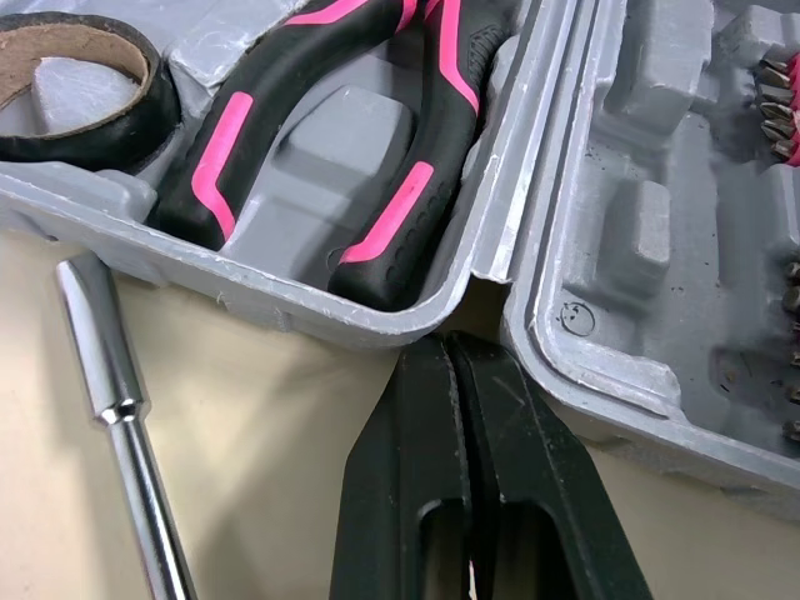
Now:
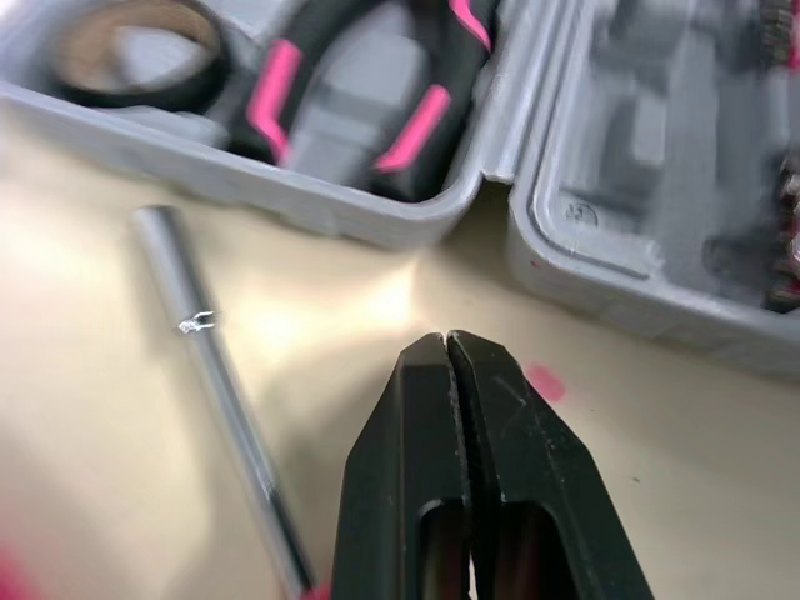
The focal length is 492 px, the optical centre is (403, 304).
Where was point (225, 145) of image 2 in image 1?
[158, 217]
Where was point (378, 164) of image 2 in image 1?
[347, 257]
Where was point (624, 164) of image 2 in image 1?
[626, 260]
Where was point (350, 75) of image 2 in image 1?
[318, 135]
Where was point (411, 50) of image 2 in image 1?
[393, 112]
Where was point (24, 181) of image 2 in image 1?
out of view
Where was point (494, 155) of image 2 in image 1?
[487, 252]
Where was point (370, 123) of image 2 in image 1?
[339, 193]
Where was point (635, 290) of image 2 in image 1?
[651, 435]
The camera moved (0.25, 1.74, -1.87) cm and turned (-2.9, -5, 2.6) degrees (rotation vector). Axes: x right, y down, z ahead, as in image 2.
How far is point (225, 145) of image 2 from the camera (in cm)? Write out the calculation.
In image 1: (158, 217)
Lens distortion: small
Without the rotation = (158, 217) rotated by (2.9, 5, -2.6) degrees = (203, 205)
Shift in y = 205 − 145 = 60 px
Pixels from centre = 205 − 304 = -99 px
Depth = (focal length × move down − pixels from centre × move ahead) / shift = (492 × 1.74 − (-99) × (-1.87)) / 60 = (856.08 − 185.13) / 60 = 670.95 / 60 = 11.2 cm
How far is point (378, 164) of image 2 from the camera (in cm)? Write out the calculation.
In image 1: (347, 257)
Lens distortion: small
Without the rotation = (347, 257) rotated by (2.9, 5, -2.6) degrees = (387, 234)
Shift in y = 234 − 164 = 70 px
Pixels from centre = 234 − 304 = -70 px
Depth = (focal length × move down − pixels from centre × move ahead) / shift = (492 × 1.74 − (-70) × (-1.87)) / 70 = (856.08 − 130.9) / 70 = 725.18 / 70 = 10.4 cm
